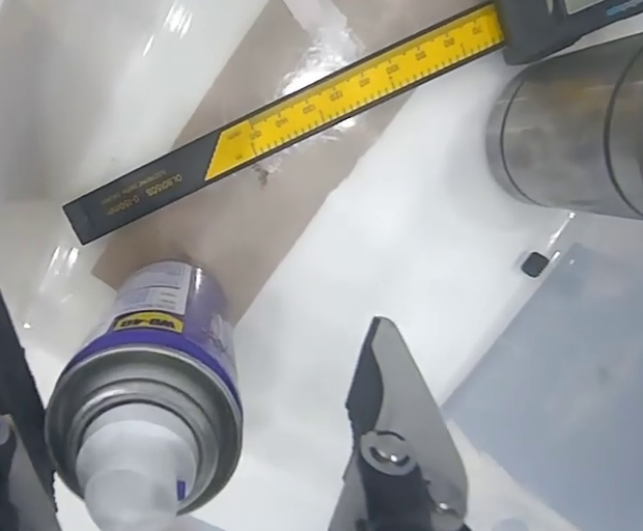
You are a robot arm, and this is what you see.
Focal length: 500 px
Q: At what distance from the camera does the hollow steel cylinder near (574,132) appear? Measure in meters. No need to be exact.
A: 0.16 m.
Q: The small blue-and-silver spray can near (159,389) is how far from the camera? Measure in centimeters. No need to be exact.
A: 10 cm.
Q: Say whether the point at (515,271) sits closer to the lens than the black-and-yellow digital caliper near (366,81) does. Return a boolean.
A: False
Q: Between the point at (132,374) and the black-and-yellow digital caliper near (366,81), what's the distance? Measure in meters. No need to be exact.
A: 0.13 m.
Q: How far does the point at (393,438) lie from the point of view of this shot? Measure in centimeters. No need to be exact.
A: 10 cm.
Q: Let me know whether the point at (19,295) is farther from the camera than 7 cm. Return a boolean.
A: True
